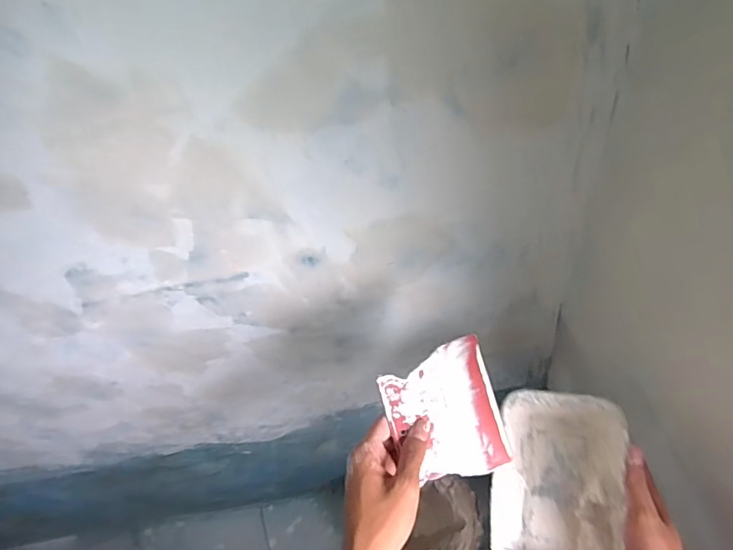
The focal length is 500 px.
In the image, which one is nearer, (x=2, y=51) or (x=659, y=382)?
(x=2, y=51)

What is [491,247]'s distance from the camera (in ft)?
1.795

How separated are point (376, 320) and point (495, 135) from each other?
30.8 cm

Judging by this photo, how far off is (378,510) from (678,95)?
0.371 meters

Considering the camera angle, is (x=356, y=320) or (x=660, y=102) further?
(x=356, y=320)

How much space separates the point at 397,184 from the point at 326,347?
312 millimetres

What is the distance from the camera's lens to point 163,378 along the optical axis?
2.301ft

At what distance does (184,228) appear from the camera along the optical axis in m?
0.467

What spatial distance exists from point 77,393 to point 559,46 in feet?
2.409

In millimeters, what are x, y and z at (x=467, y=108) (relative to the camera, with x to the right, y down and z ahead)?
(78, -128, 386)

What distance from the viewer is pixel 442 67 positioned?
35.7cm

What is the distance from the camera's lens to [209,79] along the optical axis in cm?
34.4

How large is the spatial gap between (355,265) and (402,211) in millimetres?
89

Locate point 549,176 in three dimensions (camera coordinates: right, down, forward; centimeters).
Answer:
(16.8, -9.1, 46.0)

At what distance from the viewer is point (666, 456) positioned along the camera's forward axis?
57.5cm

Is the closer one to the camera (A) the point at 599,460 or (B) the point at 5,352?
(A) the point at 599,460

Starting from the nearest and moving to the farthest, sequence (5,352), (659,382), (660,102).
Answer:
(660,102) → (659,382) → (5,352)

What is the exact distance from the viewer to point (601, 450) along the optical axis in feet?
1.690

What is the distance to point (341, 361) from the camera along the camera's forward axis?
2.419ft

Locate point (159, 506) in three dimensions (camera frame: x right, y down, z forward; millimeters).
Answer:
(-565, 633, 1369)

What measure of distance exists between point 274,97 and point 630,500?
1.485ft

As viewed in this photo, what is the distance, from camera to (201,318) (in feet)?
1.939

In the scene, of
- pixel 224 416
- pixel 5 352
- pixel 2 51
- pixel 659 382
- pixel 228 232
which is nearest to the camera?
pixel 2 51
